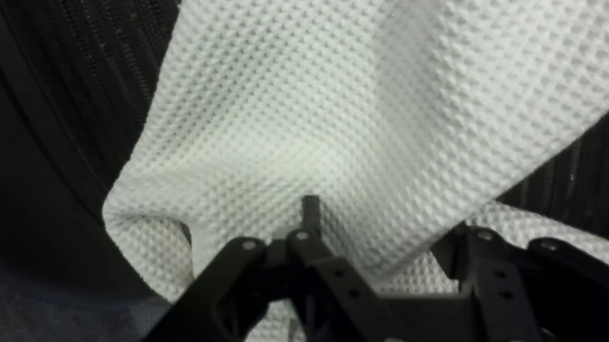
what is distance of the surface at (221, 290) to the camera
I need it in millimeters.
Approximately 96 mm.
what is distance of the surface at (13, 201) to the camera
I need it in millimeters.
Approximately 174 mm.
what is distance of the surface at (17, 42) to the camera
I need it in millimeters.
Approximately 167 mm.
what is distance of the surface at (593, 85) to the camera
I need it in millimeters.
Approximately 115 mm.
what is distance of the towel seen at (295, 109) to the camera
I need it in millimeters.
Approximately 158 mm.
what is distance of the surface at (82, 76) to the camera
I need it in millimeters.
Approximately 173 mm.
